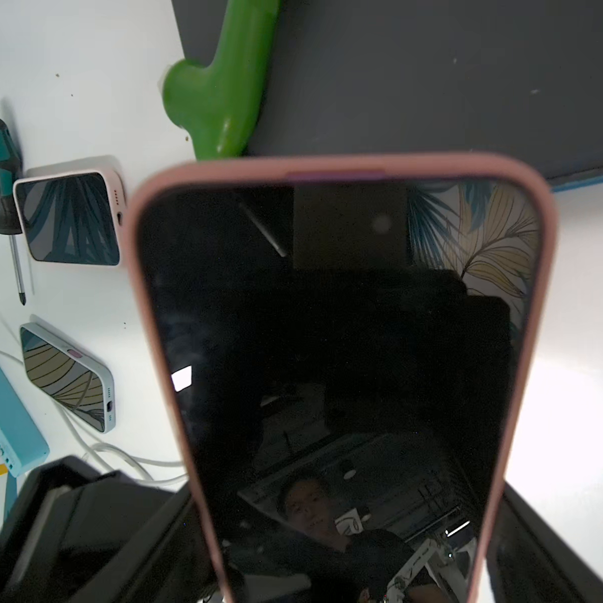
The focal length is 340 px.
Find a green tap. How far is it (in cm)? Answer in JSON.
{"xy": [213, 97], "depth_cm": 13.9}
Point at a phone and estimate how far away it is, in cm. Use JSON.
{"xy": [66, 373], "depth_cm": 36.4}
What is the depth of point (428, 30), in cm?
11.9
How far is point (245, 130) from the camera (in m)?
0.147
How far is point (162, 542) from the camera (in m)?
0.070
